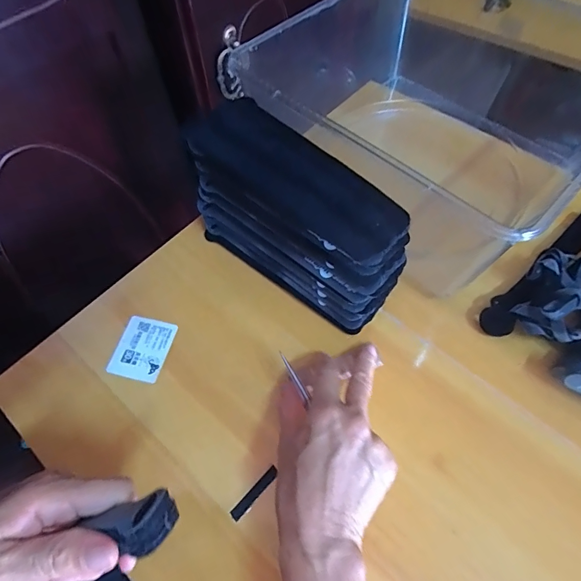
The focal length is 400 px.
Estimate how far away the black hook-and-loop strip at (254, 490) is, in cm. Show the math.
Edge pixels: (276, 469), (232, 518)
Real size ≈ 5.2 cm
Apparent size = sqrt((276 - 232)^2 + (518 - 469)^2) = 66 px
Depth = focal length * real size / apparent size = 400 * 5.2 / 66 = 31.5 cm
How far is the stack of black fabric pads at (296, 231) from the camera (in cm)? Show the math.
Edge pixels: (184, 131), (397, 281)
Real size ≈ 24.7 cm
Apparent size = sqrt((397 - 184)^2 + (281 - 131)^2) = 261 px
Depth = focal length * real size / apparent size = 400 * 24.7 / 261 = 37.9 cm
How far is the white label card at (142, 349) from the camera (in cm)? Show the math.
Edge pixels: (154, 319), (129, 378)
Real size ≈ 6.2 cm
Apparent size = sqrt((154 - 129)^2 + (378 - 319)^2) = 64 px
Depth = focal length * real size / apparent size = 400 * 6.2 / 64 = 38.8 cm
